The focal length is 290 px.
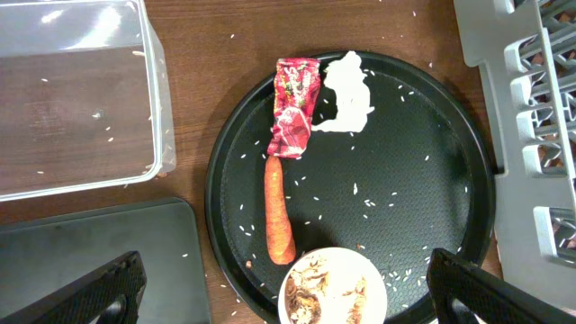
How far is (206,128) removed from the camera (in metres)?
0.36

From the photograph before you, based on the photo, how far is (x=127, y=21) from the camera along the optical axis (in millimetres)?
310

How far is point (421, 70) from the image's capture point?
375mm

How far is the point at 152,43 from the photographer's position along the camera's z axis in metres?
0.28

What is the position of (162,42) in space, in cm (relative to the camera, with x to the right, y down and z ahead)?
(-16.0, -15.2, 36.8)

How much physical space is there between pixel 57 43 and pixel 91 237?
0.23m

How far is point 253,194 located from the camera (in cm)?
36.3

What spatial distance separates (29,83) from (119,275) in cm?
39.4

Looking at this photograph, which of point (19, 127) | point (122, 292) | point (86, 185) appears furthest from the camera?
point (19, 127)

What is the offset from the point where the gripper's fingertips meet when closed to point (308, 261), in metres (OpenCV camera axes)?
(0.023, 0.080, 0.240)

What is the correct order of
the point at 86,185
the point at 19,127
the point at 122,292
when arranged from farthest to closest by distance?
1. the point at 19,127
2. the point at 86,185
3. the point at 122,292

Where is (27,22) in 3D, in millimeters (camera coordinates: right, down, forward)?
(-266, -142, 296)

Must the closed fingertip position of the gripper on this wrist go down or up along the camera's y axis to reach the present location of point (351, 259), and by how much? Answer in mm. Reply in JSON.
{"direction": "down", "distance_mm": 82}

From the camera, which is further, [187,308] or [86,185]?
[187,308]

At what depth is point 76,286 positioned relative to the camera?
0.227 feet

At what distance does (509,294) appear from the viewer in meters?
0.06

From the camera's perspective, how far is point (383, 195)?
0.38 meters

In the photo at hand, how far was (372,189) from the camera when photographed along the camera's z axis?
0.38m

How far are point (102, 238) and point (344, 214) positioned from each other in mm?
295

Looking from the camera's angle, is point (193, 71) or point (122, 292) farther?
point (193, 71)

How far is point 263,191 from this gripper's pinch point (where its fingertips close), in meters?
0.27

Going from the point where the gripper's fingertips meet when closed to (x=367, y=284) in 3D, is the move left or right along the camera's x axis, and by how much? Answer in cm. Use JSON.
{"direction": "right", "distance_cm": 9.5}

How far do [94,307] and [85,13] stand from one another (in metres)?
0.33

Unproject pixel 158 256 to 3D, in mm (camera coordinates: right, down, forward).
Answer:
(-156, 113, 350)

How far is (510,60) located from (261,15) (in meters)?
0.31

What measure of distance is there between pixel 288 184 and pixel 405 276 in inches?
7.59

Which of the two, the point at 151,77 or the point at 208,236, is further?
the point at 208,236
